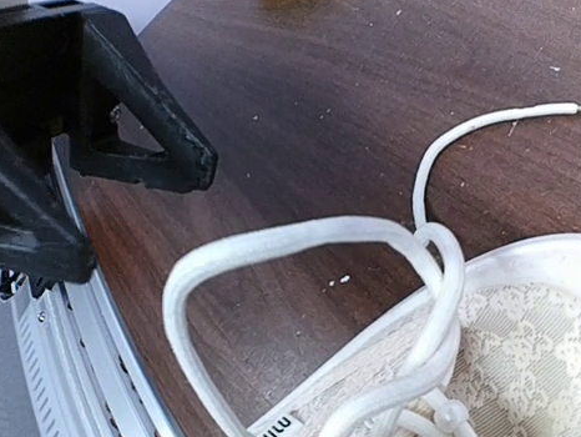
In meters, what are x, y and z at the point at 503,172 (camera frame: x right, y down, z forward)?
(0.100, -0.022, 0.182)

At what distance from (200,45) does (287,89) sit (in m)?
0.157

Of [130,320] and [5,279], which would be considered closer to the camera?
[130,320]

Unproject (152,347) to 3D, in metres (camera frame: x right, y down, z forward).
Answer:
(-0.088, 0.080, 0.250)

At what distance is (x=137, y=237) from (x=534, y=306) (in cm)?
27.1

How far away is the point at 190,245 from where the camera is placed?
0.883 ft

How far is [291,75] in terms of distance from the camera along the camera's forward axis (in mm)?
293

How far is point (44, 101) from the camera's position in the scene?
0.143 m

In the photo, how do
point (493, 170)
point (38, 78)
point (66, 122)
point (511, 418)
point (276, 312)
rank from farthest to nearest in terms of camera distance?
point (276, 312)
point (493, 170)
point (66, 122)
point (38, 78)
point (511, 418)

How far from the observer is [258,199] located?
25.5 cm

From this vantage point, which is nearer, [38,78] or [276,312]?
[38,78]

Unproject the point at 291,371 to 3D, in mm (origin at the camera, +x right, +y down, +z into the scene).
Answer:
(0, 73, 195)

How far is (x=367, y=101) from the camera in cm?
24.5

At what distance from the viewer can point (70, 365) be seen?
28.1 cm

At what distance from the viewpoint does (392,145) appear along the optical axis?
222mm

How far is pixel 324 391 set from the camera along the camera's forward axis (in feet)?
0.429

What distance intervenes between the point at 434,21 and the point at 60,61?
0.731ft

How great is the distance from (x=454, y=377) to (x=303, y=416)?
50 millimetres

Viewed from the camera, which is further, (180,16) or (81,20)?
(180,16)

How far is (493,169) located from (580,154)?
0.146 feet

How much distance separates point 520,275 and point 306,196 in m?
0.140

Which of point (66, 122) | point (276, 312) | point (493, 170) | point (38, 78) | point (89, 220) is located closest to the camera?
point (38, 78)

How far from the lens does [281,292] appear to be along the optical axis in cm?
21.8
